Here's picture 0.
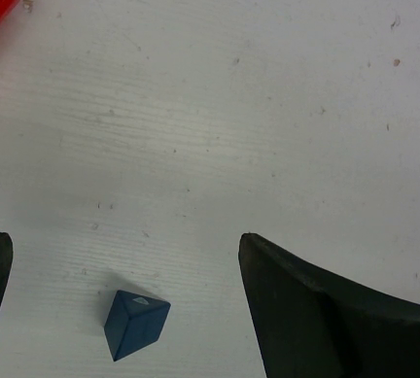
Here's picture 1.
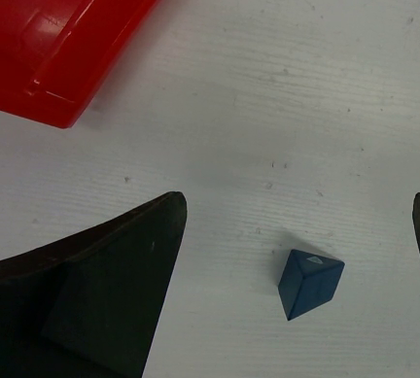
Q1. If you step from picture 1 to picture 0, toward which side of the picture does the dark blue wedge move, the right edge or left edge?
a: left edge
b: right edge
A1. a: left edge

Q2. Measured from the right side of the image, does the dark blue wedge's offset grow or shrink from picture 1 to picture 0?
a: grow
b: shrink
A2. a: grow

